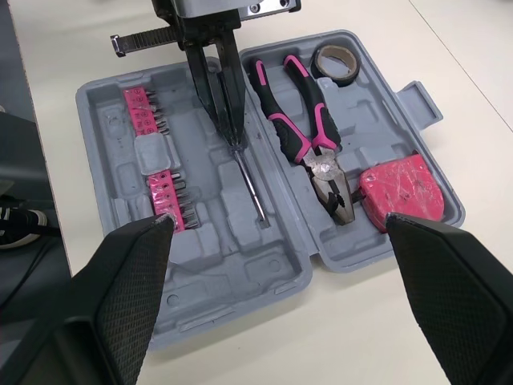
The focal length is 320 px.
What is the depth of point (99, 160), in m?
0.221
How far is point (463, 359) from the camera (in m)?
0.066
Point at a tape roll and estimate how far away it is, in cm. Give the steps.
Location: (339, 52)
Endpoints: (314, 57), (358, 72)
Span in pixels = sqrt((358 - 314)^2 + (72 - 57)^2) = 46 px
Actual span: about 4.0 cm
Depth = focal length * actual span / span in pixels = 320 * 4.0 / 46 = 27.8 cm
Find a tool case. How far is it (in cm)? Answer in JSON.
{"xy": [232, 268], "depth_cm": 20.9}
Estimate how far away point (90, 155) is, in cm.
22.1
